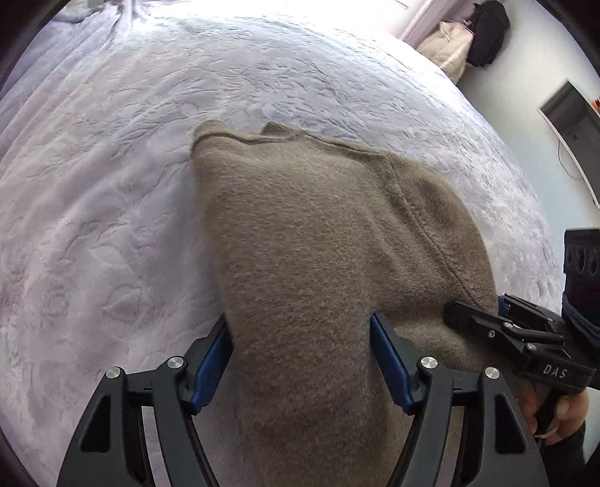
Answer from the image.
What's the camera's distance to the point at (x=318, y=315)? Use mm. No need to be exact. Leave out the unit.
99
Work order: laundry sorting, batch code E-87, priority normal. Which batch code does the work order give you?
The batch code is E-87.
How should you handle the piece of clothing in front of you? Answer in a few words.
Pinch its edges gently without stretching it.
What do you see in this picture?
A brown, soft-looking garment is held by black grippers with blue pads over a bed with a pale textured cover, with coats and a wall-mounted screen in the background.
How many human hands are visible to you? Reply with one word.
One
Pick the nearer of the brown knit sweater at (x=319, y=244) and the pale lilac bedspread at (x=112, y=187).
brown knit sweater
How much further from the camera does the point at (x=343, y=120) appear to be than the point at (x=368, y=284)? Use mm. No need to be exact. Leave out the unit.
137
